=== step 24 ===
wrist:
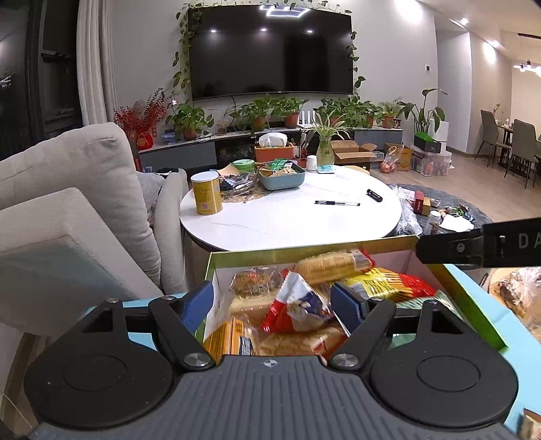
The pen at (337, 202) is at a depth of 73.6 centimetres.
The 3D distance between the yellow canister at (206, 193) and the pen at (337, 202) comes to 38.2 centimetres.
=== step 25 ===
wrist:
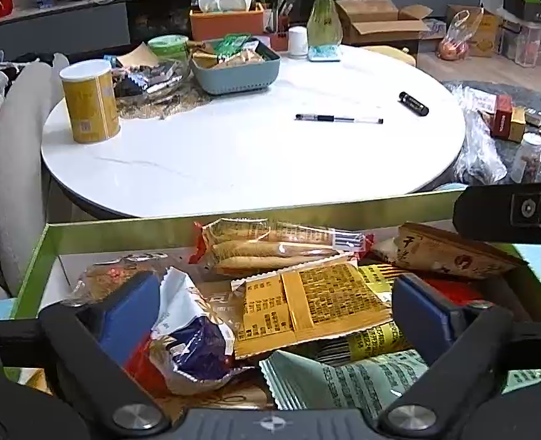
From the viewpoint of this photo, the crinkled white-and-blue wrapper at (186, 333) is 17.6 centimetres away.
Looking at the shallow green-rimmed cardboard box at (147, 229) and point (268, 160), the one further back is point (268, 160).
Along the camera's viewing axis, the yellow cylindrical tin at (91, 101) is 63.6 centimetres out.
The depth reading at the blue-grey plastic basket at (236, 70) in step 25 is 77.3 centimetres.
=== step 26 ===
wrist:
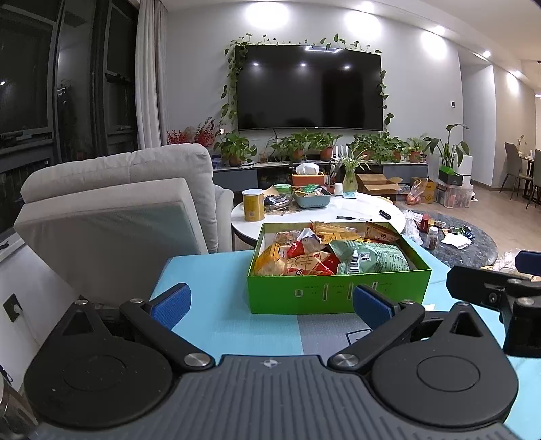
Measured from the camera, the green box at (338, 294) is 32.5 centimetres away.
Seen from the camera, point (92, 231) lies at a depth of 45.4 centimetres.
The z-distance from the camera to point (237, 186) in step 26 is 228.9 centimetres.
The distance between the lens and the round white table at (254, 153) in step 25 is 63.6 centimetres.
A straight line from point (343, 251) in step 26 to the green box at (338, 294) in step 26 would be 6.4 centimetres long.
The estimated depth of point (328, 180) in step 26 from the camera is 128.9 centimetres.
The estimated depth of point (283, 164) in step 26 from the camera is 229.0 centimetres.
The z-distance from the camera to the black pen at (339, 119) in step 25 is 70.5 centimetres.
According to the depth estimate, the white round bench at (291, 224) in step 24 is 65.2 centimetres from the camera.
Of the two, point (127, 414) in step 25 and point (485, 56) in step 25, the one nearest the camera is point (127, 414) in step 25.
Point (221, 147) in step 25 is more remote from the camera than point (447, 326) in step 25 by 55.0 centimetres.
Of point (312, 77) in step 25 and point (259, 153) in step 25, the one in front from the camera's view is point (259, 153) in step 25.
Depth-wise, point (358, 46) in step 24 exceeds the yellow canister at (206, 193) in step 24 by 124.9 centimetres.
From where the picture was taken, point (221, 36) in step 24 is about 164.0 centimetres away.
